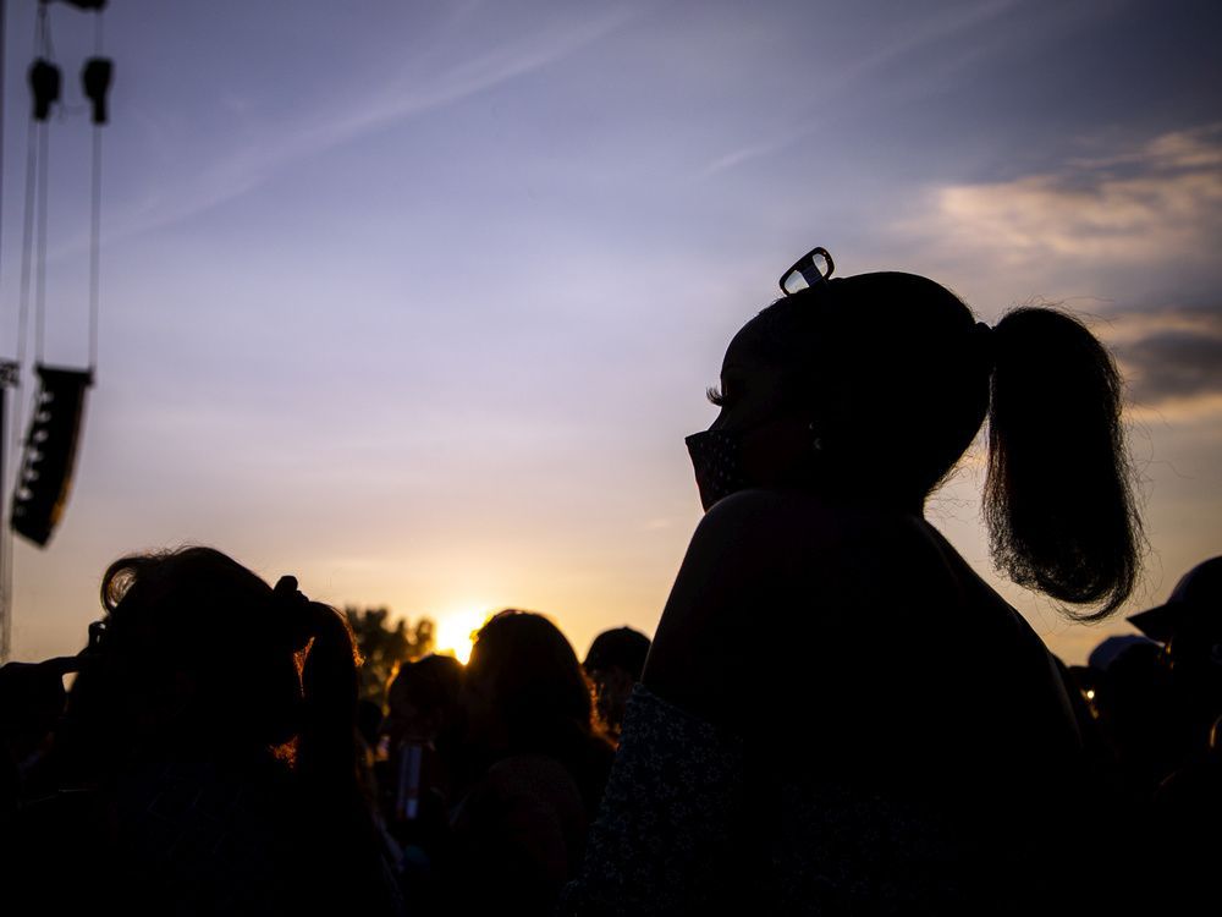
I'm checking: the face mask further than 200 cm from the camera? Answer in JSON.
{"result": false}

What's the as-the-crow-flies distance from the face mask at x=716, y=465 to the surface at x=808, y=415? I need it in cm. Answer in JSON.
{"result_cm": 8.0}

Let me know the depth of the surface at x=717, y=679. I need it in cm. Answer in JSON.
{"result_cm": 92.6}

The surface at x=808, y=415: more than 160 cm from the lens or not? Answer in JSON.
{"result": false}

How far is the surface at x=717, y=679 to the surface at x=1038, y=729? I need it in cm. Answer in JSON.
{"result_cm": 23.6}

